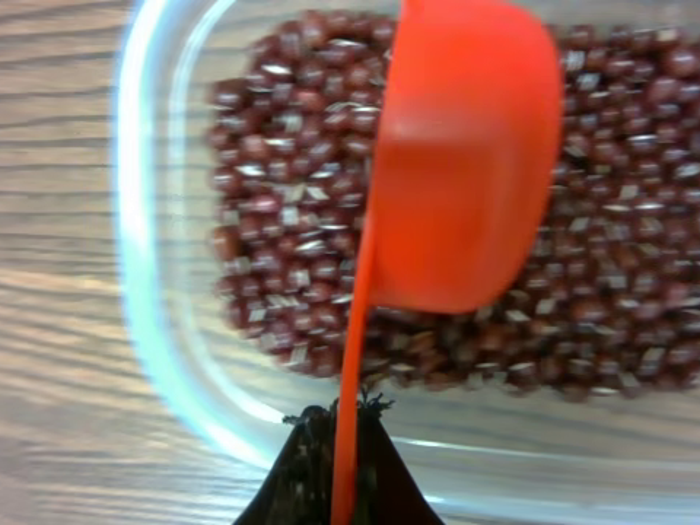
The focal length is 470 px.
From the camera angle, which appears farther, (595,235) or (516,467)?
(516,467)

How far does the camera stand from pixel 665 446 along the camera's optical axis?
16.1 cm

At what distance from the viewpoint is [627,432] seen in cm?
16.2

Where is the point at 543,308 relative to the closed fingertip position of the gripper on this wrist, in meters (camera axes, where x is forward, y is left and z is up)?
(0.025, -0.049, 0.023)

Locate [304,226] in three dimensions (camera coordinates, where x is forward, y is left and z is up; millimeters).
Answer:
(126, 12, 9)

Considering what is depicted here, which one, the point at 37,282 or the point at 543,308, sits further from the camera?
the point at 37,282

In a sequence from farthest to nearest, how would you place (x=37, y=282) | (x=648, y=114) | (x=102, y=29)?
(x=37, y=282) > (x=102, y=29) > (x=648, y=114)

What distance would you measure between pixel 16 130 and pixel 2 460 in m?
0.138

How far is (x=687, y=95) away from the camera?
11.5cm

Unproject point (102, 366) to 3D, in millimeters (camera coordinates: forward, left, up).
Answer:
(186, 97, -41)

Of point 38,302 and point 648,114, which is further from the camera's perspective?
point 38,302

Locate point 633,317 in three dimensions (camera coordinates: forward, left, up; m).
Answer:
(0.117, -0.071, -0.014)

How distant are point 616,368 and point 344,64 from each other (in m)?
0.103

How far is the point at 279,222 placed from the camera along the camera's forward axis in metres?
0.126

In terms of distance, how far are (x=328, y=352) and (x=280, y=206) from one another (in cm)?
4.1

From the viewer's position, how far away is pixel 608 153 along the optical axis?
0.389 ft

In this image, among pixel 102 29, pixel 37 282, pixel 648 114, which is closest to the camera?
pixel 648 114

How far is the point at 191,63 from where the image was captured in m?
0.162

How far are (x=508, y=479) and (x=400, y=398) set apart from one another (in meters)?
0.048

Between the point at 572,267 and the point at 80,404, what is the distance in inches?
7.39

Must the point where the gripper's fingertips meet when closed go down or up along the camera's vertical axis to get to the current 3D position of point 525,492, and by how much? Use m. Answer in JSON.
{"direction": "down", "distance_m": 0.048}

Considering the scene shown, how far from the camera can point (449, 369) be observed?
0.123 metres

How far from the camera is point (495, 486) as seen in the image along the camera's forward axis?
171mm

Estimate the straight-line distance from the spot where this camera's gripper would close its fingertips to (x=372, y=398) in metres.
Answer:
0.078

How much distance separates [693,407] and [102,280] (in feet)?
0.704

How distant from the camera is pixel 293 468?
0.219 ft

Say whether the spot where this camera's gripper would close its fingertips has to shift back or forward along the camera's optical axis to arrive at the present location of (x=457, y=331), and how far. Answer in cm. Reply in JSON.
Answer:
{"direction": "forward", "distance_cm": 2.7}
